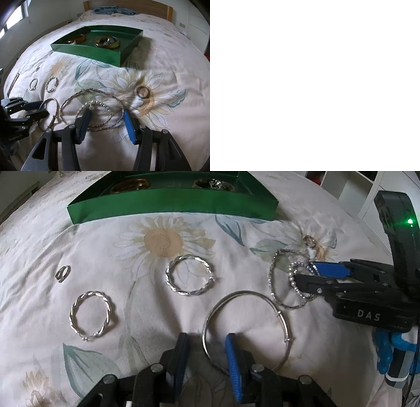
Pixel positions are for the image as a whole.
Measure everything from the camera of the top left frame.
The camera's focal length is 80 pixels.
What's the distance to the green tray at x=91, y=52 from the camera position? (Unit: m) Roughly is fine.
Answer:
It's 0.16 meters away.
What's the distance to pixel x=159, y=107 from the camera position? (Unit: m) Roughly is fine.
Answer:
It's 0.10 meters away.
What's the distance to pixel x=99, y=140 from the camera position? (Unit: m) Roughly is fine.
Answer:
It's 0.08 meters away.
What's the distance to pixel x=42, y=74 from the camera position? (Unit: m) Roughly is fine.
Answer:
It's 0.17 meters away.
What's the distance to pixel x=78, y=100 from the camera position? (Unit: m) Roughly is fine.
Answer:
It's 0.12 meters away.
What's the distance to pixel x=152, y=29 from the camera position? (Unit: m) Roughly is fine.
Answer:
It's 0.35 meters away.
